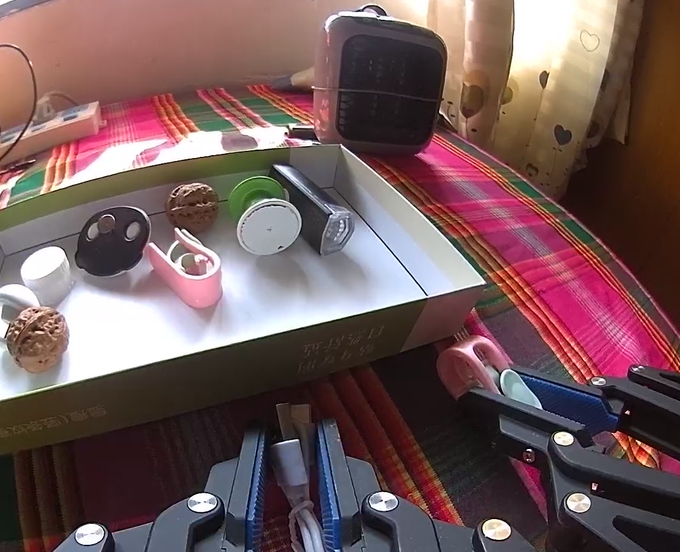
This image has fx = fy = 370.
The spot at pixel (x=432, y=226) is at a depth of 0.182 m.
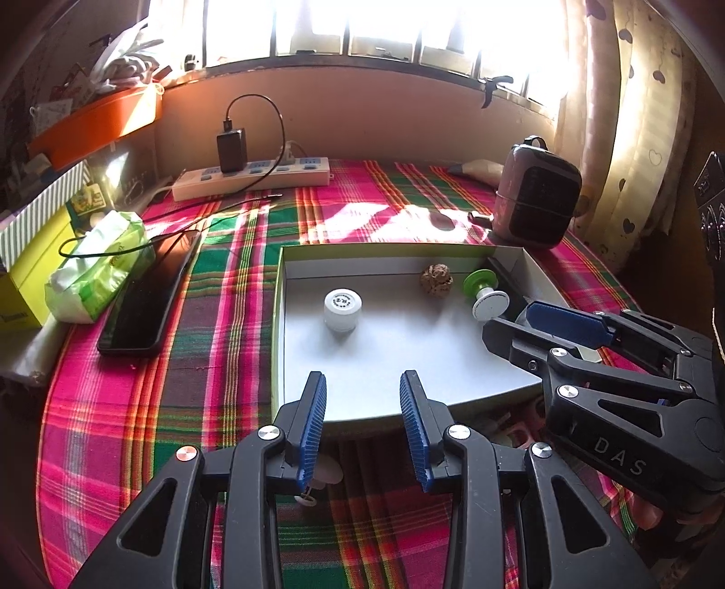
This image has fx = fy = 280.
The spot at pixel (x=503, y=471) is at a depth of 0.063 m.
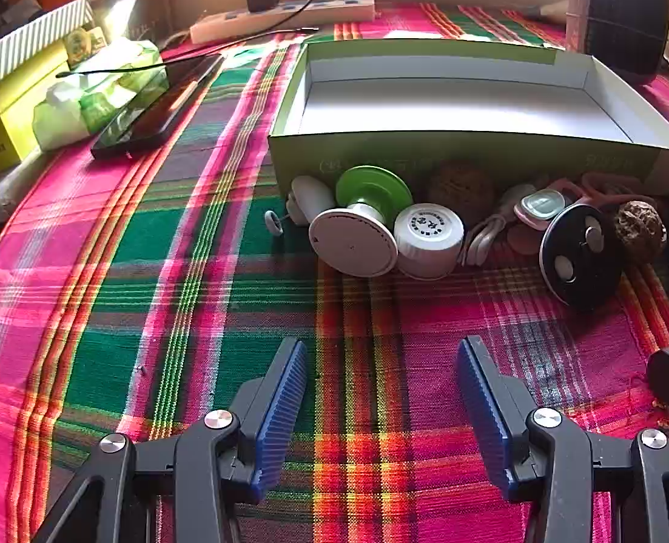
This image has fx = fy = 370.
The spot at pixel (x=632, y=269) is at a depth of 0.132 m.
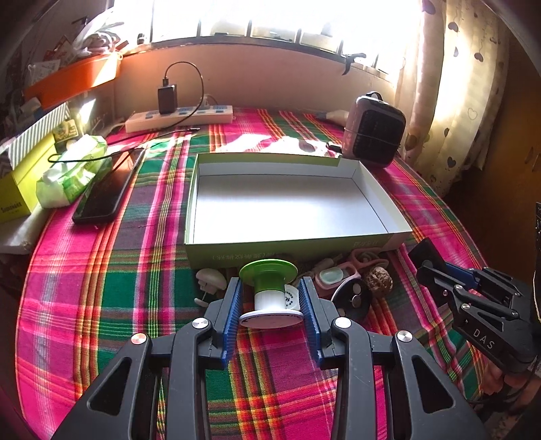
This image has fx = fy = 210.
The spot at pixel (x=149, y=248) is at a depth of 0.180 m.
